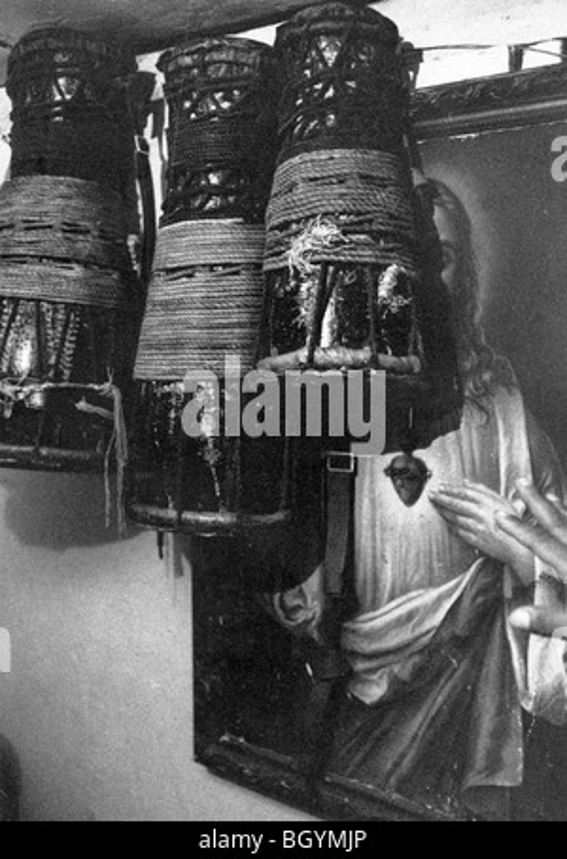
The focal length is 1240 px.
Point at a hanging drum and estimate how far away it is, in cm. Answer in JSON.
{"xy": [214, 323], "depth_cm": 153.7}
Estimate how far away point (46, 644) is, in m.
2.070
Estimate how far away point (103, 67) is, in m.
1.688
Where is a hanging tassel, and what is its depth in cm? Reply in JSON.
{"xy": [112, 450], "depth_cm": 168.1}
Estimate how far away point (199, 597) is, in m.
1.836
